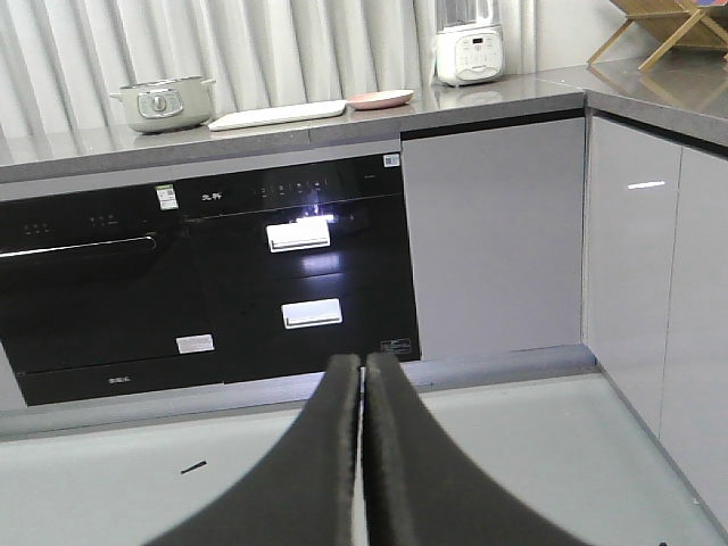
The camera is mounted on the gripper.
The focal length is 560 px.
Q1. teleop here, will the pot fit between the pads at 1 ft open? (Y/N)
A1. Y.

Q2. distance camera the plate located at x=380, y=99
A2. 5.1 ft from the camera.

Q3. how big is the pot lengthwise
A3. It's 0.8 ft long.

